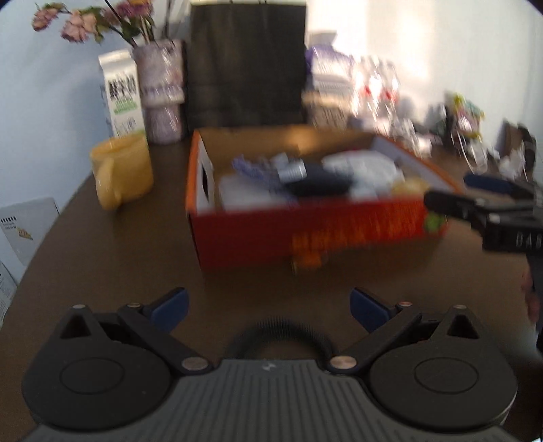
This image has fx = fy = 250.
[request] What's the camera's distance to the yellow mug seen at x=122, y=170?
Options: 14 cm | 44 cm | 21 cm | 30 cm
[reply] 30 cm
[request] which is deeper the spot at pixel x=321, y=311 or the spot at pixel x=125, y=208
Options: the spot at pixel x=321, y=311 | the spot at pixel x=125, y=208
[reply] the spot at pixel x=125, y=208
[request] From the spot at pixel x=395, y=218, how far is the yellow mug seen at x=122, y=170?
Options: 72 cm | 104 cm | 35 cm | 50 cm
[reply] 35 cm
[request] how much deeper in the frame is the spot at pixel x=383, y=40 than the spot at pixel x=129, y=125
Options: 9 cm | 6 cm
[reply] 9 cm
